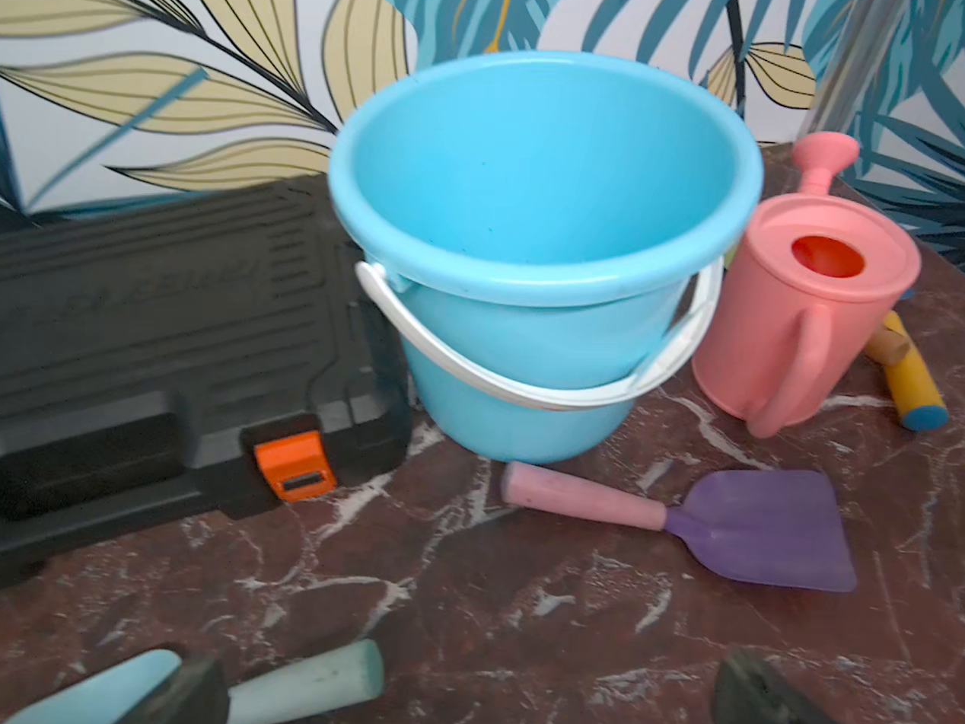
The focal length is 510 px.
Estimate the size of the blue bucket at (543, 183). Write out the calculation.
Actual size ≈ 22.6 cm
Edges: (477, 56), (649, 389)
Size in pixels = √((649 - 477)² + (389 - 56)²) = 375 px
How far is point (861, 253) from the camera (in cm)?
30.7
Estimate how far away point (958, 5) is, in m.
0.487
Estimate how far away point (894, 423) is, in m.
0.374
